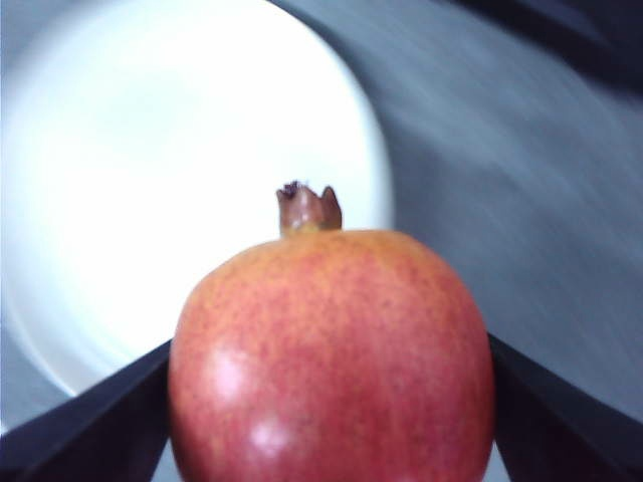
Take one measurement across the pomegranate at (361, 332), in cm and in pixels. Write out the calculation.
Actual span ≈ 6.6 cm
Edges: (176, 332), (485, 332)
Span in pixels = 485 - 176 = 309 px
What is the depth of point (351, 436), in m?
0.075
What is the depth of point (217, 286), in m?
0.095
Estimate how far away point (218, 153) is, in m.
0.229
